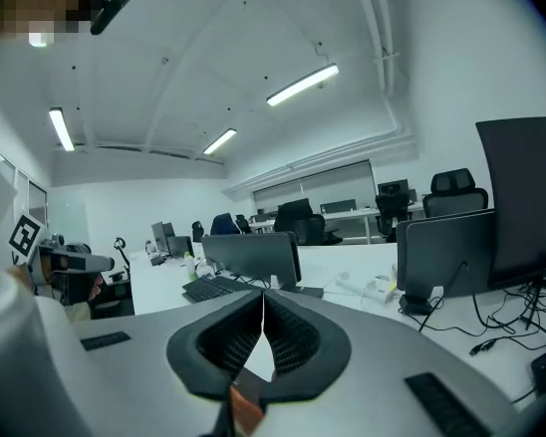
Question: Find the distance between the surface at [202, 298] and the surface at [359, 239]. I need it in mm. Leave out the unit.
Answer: 3449

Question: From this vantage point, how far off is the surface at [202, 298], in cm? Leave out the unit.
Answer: 56.5

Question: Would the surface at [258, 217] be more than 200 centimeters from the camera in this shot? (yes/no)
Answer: yes

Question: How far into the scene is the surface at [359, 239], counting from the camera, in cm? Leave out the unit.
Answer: 316.4

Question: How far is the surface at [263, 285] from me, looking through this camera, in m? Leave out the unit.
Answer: 0.680

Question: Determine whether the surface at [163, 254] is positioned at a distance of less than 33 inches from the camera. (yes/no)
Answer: no

